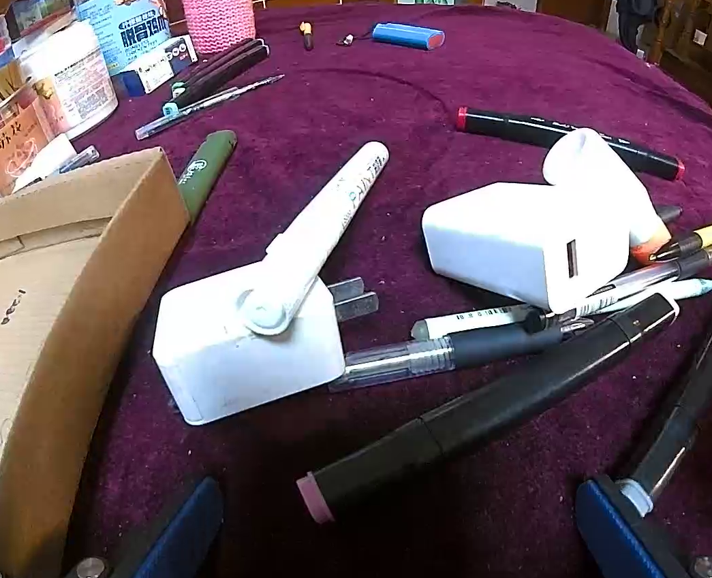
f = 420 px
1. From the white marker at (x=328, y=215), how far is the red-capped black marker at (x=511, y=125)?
Just about 15.0 centimeters.
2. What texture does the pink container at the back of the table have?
A woven, mesh-like texture
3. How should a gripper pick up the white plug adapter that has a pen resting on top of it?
Remove the pen first, then grip the adapter's sides, avoiding the prongs
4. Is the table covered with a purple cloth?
Yes, a dark purple cloth covers the table.
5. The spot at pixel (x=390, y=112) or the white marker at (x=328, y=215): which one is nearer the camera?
The white marker at (x=328, y=215) is closer.
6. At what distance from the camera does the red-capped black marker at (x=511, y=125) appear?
Looks like 22.0 centimeters.
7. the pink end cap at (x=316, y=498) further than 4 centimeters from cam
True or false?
true
